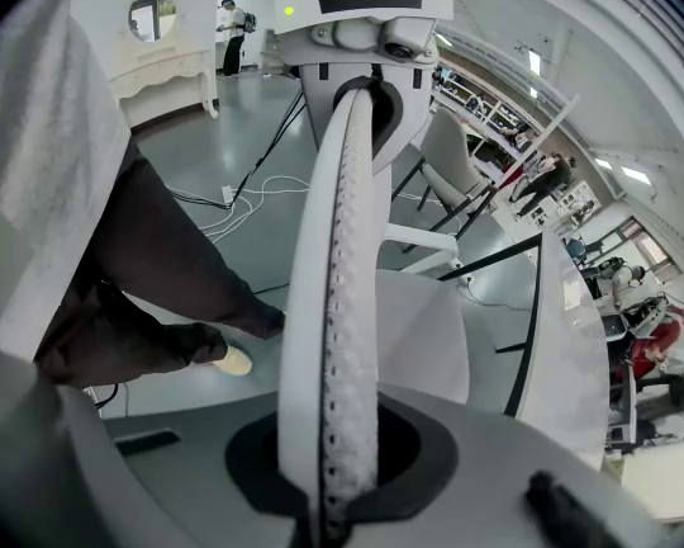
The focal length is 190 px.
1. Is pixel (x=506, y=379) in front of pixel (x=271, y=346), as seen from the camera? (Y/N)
N
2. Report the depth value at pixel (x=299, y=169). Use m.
1.37 m
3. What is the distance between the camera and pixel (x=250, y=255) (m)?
0.96 m
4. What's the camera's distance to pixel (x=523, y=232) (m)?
2.53 m
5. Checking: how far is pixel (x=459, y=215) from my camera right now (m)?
1.69 m
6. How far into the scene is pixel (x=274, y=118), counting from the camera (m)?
1.68 m
